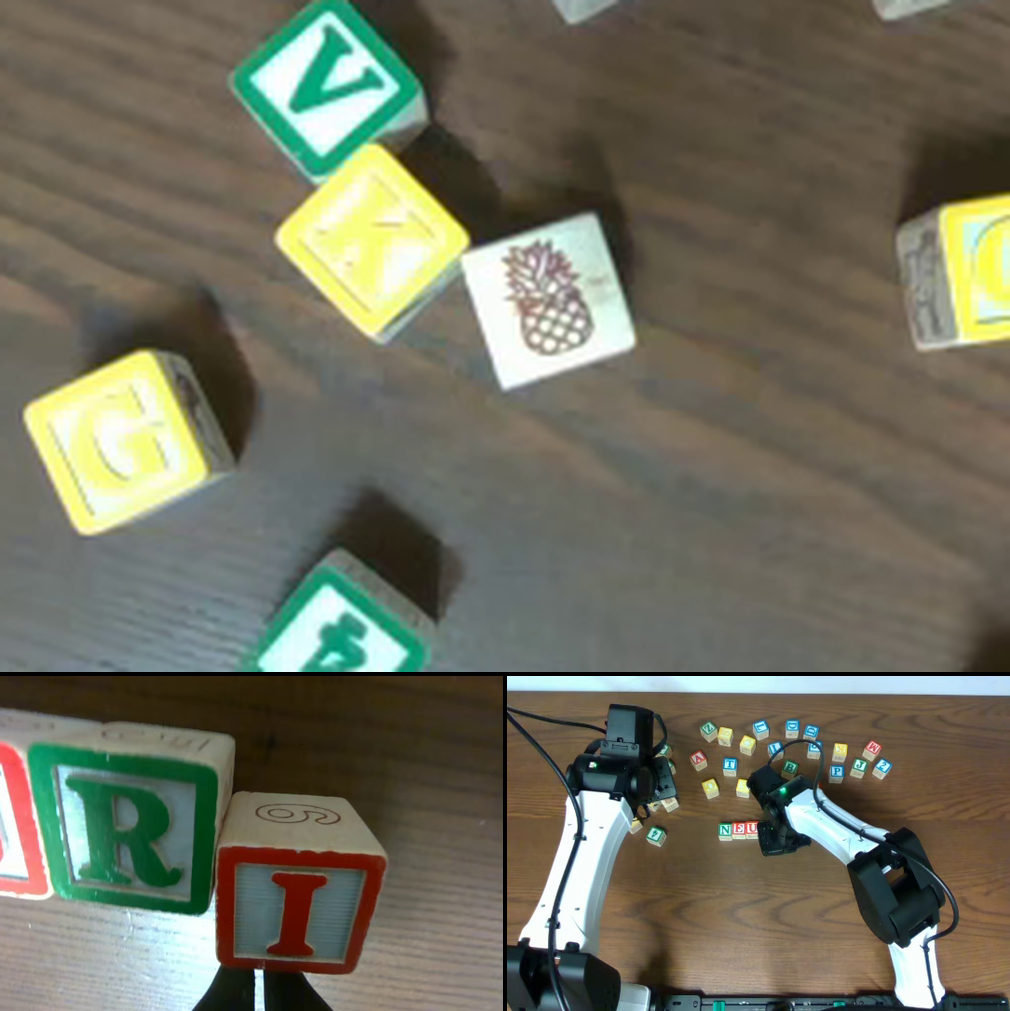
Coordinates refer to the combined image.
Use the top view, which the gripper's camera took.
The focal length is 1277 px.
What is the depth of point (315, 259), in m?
0.267
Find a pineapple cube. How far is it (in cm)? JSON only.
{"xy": [553, 298], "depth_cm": 26.6}
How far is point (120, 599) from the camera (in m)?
0.293
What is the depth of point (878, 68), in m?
0.301
